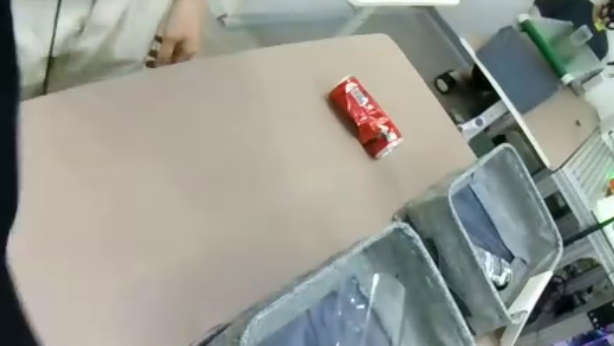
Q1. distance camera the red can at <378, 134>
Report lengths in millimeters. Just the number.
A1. 731

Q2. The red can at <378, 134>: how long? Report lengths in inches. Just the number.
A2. 5

